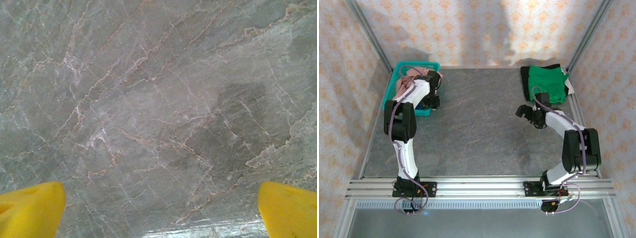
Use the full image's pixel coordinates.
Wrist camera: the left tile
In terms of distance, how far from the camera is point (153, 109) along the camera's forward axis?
0.142 meters

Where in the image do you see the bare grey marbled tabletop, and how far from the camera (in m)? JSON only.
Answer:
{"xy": [158, 99], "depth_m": 0.140}

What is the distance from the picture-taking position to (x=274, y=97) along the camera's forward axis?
0.113 metres

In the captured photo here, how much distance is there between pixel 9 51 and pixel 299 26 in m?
0.248

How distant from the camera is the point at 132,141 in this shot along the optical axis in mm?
151

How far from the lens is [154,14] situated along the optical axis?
13.6 centimetres

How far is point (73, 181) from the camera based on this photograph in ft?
0.584

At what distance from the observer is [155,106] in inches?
5.56

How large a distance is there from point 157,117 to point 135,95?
25mm

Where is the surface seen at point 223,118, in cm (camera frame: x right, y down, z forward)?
(4.0, 0.1, 12.5)

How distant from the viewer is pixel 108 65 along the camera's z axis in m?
0.153

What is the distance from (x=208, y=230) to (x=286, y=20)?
141mm

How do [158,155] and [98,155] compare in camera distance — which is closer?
[158,155]

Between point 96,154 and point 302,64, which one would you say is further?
point 96,154

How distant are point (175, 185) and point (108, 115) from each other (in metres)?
0.076

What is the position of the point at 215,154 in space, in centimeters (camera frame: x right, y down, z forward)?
(3.7, 2.5, 12.9)

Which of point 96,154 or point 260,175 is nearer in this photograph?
point 260,175

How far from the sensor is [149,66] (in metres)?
0.140
